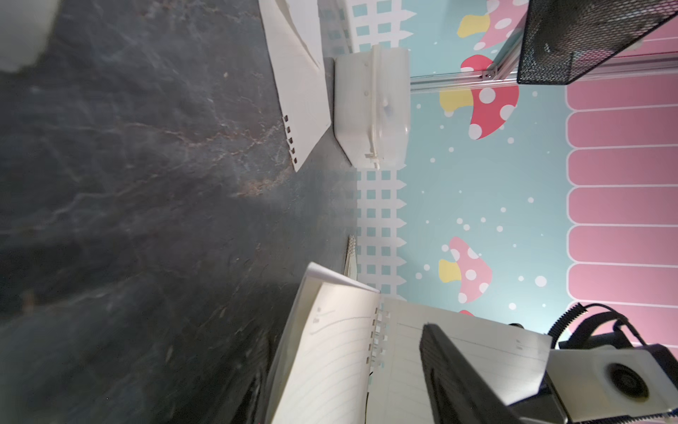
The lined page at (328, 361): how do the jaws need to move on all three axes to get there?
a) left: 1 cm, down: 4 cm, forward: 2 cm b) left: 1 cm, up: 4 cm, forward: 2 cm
a
